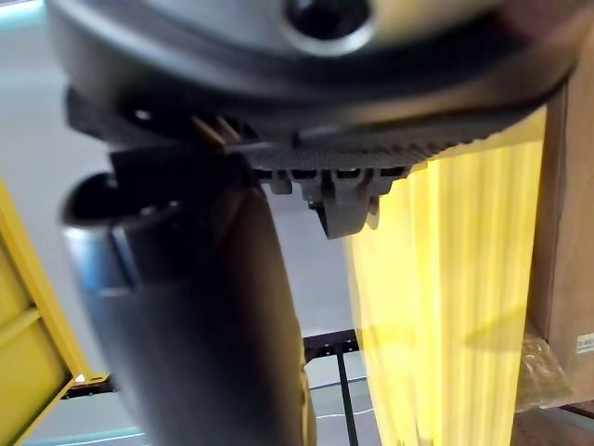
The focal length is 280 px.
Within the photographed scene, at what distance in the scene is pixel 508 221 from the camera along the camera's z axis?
4.23 inches

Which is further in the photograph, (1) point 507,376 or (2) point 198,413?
(1) point 507,376

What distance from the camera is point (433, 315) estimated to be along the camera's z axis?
4.89 inches

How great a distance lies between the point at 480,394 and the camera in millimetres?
147

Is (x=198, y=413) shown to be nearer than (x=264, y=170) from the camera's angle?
Yes

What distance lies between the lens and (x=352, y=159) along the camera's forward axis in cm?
7.2

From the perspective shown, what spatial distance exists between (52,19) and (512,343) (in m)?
0.193

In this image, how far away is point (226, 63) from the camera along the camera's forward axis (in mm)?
47

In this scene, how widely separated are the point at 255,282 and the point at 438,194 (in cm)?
7.5

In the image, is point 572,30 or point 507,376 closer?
point 572,30

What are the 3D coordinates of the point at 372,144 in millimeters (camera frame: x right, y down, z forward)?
(16, -19, 64)

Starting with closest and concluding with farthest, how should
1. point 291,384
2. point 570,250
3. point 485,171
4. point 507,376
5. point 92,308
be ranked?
point 92,308 → point 291,384 → point 485,171 → point 507,376 → point 570,250

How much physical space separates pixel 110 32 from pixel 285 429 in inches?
3.50

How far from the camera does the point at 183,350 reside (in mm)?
50

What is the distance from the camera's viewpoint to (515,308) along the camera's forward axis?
126mm

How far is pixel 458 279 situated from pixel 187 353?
10.7cm

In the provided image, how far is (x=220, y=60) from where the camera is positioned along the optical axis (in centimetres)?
4.7

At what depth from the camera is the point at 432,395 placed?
14.8 centimetres

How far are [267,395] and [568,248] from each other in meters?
0.412

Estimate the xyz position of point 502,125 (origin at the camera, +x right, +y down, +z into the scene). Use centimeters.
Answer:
(4.3, -2.2, 6.0)

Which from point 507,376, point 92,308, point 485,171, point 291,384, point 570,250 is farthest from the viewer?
point 570,250

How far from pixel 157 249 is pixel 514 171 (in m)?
0.114

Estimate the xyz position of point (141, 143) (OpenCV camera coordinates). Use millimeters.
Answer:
(-32, -17, 57)
